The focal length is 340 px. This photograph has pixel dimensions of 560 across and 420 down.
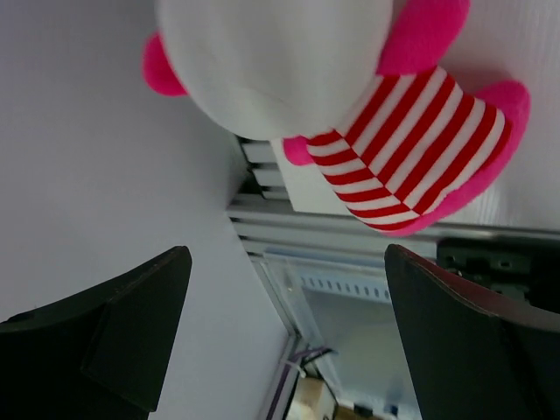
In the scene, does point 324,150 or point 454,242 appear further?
point 454,242

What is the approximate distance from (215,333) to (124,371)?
305mm

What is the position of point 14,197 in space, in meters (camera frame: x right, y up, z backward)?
(-0.153, 0.007, -0.191)

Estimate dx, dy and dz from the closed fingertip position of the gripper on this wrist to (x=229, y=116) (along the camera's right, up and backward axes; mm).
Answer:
(-29, 67, -26)

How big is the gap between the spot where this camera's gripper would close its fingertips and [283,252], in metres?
0.241

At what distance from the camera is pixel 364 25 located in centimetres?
13.5

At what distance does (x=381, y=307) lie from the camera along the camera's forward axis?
0.400 metres

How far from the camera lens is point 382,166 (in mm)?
166

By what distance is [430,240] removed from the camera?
293 mm

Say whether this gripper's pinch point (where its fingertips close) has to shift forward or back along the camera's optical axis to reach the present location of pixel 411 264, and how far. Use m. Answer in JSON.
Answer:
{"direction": "back", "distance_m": 0.032}

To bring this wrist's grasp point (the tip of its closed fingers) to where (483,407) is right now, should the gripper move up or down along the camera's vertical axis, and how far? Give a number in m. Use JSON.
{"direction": "down", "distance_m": 0.025}

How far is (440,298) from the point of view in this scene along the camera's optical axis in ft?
0.311

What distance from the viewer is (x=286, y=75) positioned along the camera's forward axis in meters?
0.143

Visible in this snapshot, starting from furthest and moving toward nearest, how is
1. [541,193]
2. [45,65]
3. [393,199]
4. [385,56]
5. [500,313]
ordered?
[541,193] → [45,65] → [393,199] → [385,56] → [500,313]

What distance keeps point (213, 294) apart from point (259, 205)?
109 millimetres

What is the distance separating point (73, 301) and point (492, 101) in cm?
19.1

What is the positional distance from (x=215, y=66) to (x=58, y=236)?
154mm

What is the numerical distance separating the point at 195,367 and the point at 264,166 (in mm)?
219

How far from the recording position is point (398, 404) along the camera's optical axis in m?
0.619

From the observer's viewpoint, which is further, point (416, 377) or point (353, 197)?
point (353, 197)

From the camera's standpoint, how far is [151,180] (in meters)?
0.279

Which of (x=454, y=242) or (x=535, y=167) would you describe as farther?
(x=454, y=242)

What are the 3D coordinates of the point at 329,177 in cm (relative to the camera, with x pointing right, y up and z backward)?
(2.5, 1.8, -19.0)

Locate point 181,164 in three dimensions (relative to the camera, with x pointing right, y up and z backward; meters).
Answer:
(-0.093, 0.042, -0.307)

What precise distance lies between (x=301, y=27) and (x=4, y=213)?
0.610ft

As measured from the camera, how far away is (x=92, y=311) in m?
0.078

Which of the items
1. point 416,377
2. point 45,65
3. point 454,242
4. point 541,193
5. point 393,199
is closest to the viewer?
point 416,377
